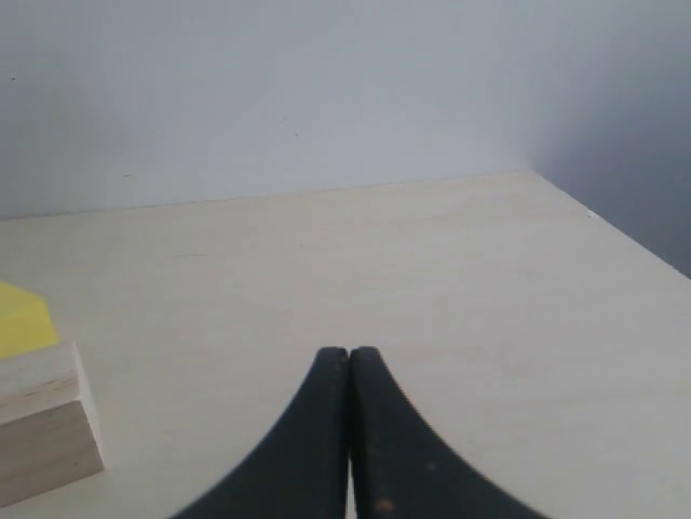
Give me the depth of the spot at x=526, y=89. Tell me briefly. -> Measured from the camera, the spot at x=526, y=89 is 26.9 inches away.
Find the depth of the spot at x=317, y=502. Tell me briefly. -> Relative to the camera, the spot at x=317, y=502 sits at a depth of 2.5 inches.
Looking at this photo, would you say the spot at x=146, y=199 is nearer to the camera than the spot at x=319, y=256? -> no
